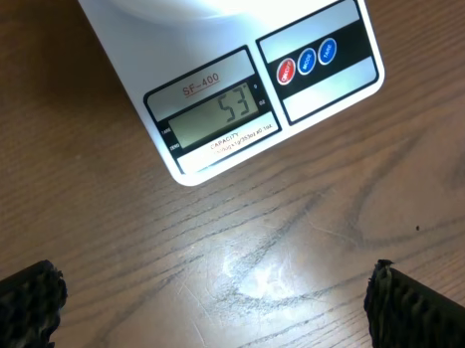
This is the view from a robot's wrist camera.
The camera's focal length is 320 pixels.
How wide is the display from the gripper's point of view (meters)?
0.018 m wide.
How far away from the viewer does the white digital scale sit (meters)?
Estimated at 0.187 m.
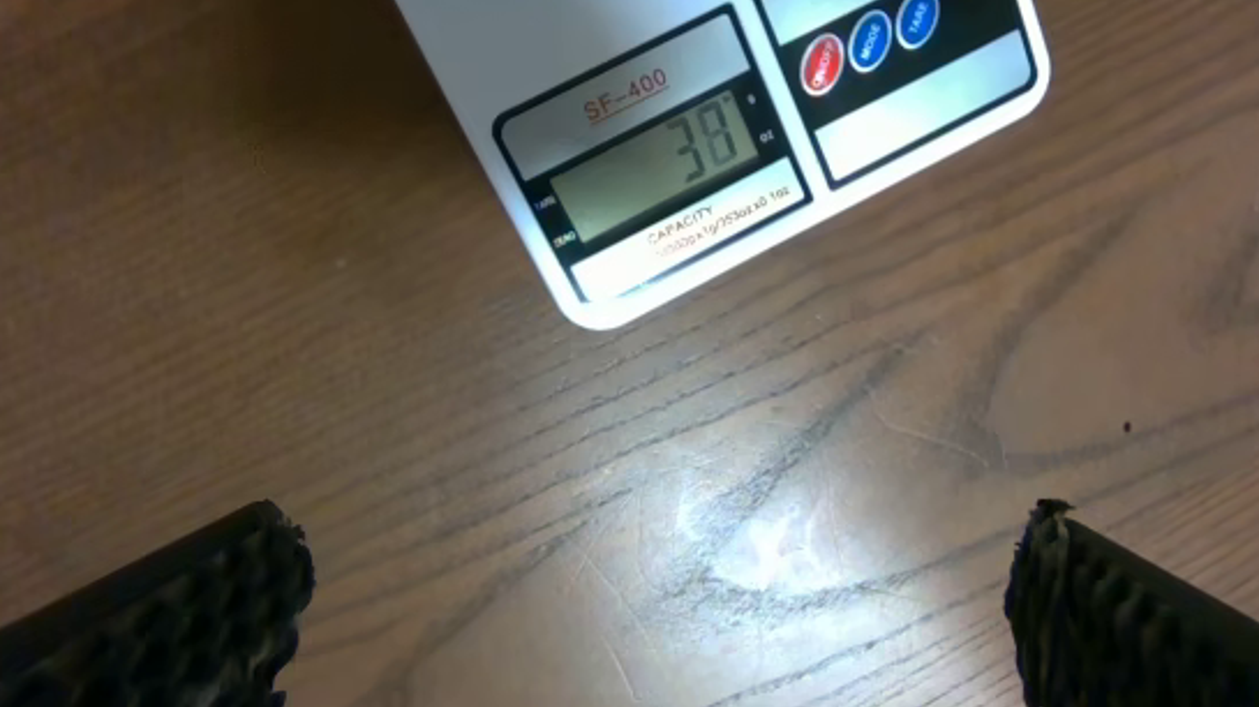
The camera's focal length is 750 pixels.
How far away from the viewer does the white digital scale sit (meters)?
Estimated at 0.188 m.
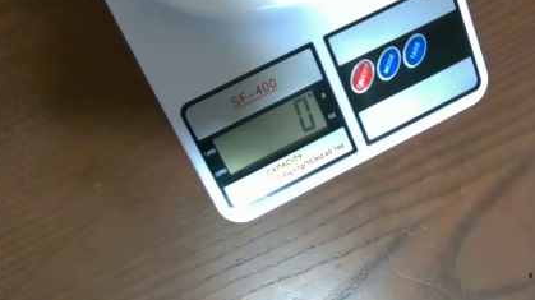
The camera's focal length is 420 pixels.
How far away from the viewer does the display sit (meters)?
Estimated at 0.194 m.
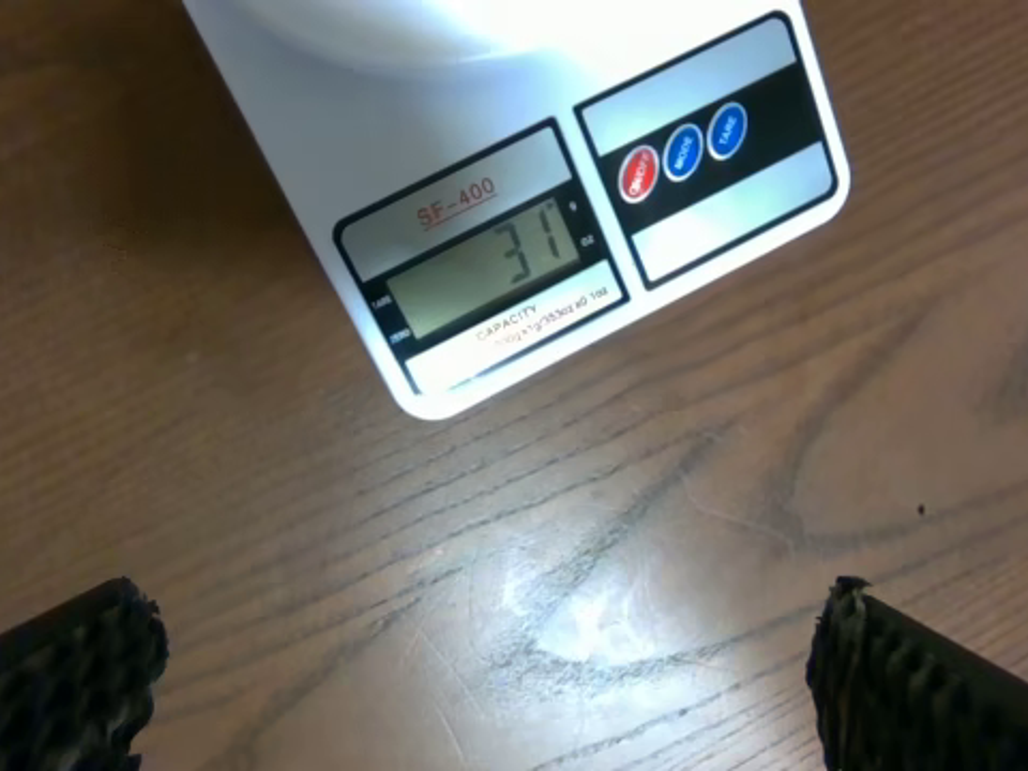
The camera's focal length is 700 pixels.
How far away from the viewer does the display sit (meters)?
Estimated at 0.192 m.
